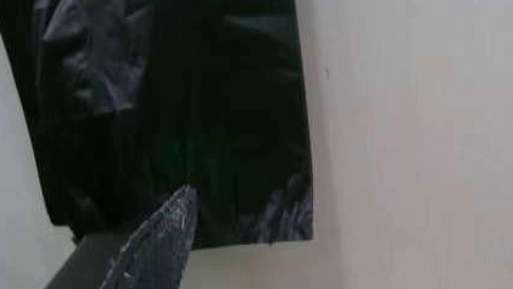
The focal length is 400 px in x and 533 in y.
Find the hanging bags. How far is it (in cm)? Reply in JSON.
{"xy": [149, 57], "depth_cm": 43.4}
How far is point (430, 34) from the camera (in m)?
0.469
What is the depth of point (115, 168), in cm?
47.9
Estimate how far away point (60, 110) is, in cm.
45.4
